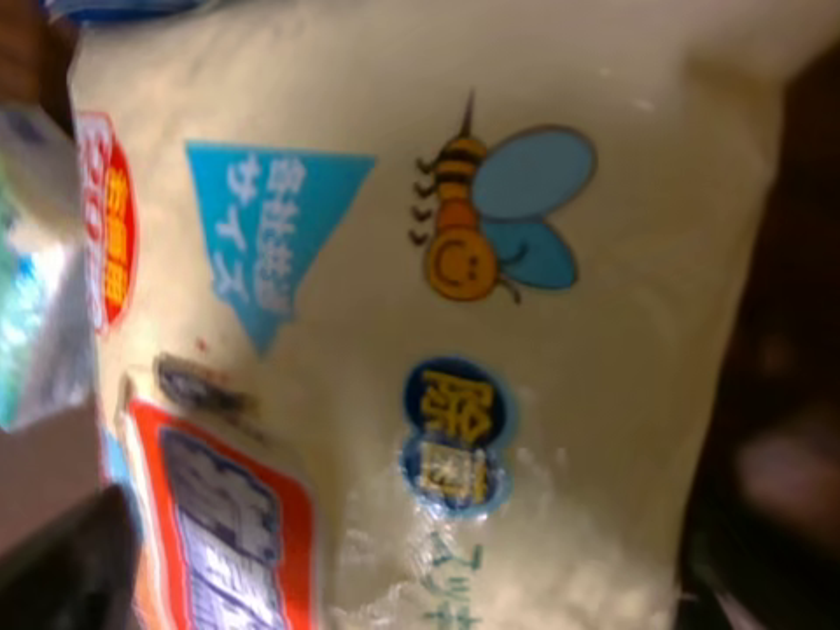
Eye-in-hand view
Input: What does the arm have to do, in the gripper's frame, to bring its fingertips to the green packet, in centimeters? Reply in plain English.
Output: The three-part move needed to put the fingertips on the green packet is 8.6 cm to the left, 2.3 cm up and 5.0 cm forward.
